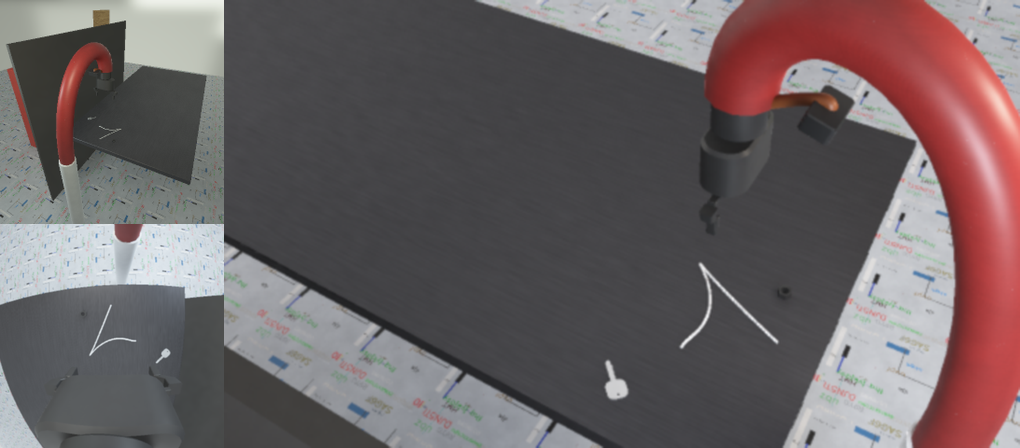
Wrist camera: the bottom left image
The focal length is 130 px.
How far do I need to slide sideways to line up with the key near 164,354? [millimeters] No need to be exact. Tell me briefly.
Answer:
It comes to 162 millimetres to the right.
If the hand keeps moving straight where it points, how far until the fingertips are level with the key near 164,354? [millimeters] No need to be exact. Tell me briefly.
Answer:
About 242 millimetres along the axis.
